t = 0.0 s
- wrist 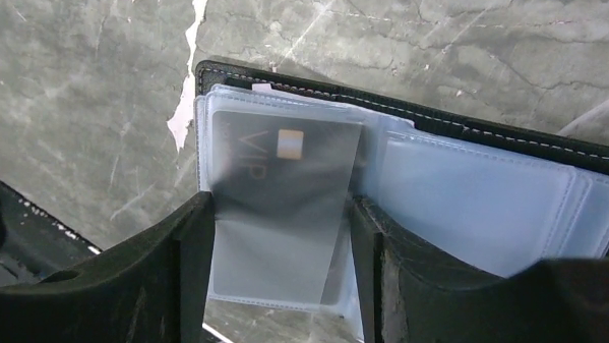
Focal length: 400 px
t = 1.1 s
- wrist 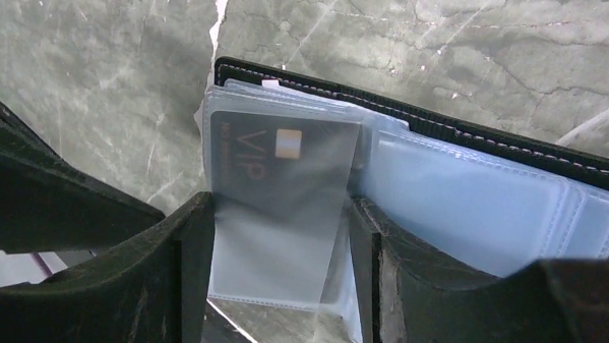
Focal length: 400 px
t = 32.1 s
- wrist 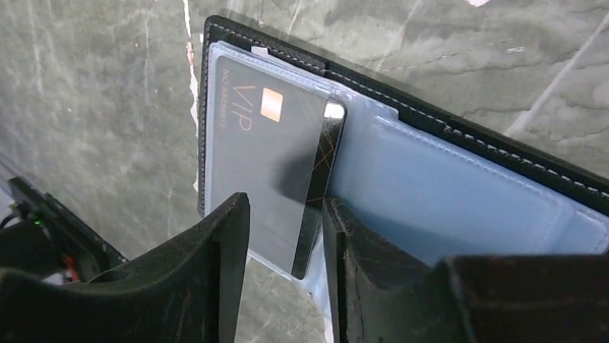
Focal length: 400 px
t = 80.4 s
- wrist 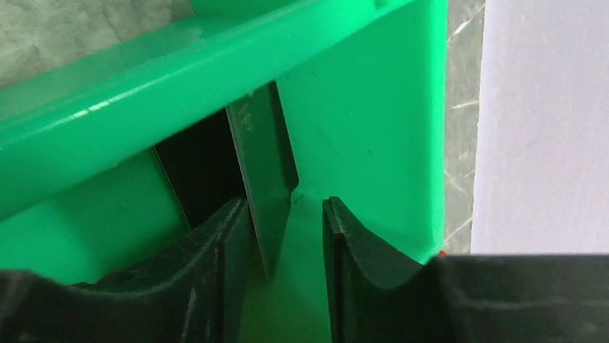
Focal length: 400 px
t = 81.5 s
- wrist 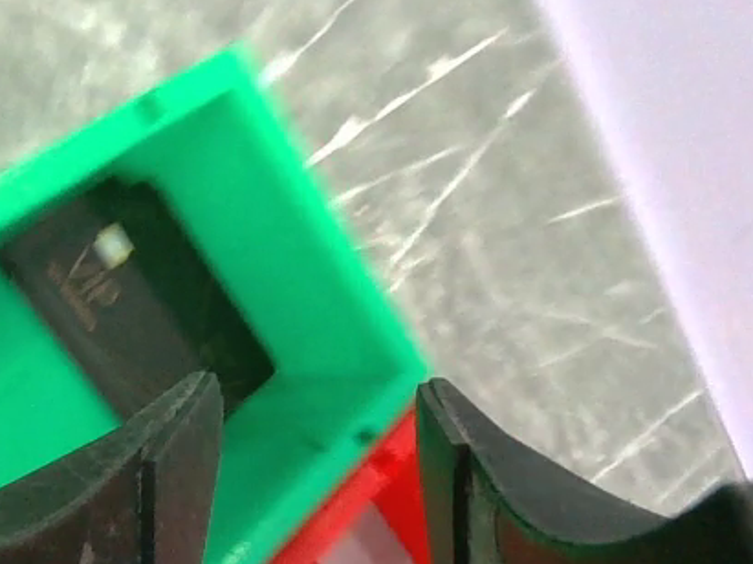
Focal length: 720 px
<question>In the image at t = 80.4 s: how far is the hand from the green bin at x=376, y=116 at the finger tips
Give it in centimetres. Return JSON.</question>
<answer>{"result_cm": 4.3}</answer>
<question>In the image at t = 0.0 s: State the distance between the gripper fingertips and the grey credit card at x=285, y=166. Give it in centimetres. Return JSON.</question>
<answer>{"result_cm": 1.4}</answer>
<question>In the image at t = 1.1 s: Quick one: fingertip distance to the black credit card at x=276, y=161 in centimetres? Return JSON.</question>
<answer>{"result_cm": 1.8}</answer>
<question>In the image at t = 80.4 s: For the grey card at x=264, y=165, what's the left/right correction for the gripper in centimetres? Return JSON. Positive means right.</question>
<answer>{"right_cm": -1.4}</answer>
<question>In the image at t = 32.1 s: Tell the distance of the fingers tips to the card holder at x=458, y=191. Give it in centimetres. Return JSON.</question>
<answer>{"result_cm": 5.9}</answer>
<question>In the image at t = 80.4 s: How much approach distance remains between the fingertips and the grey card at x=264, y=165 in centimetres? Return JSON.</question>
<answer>{"result_cm": 2.8}</answer>
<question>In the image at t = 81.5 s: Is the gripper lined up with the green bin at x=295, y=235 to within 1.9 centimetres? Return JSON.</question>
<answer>{"result": false}</answer>
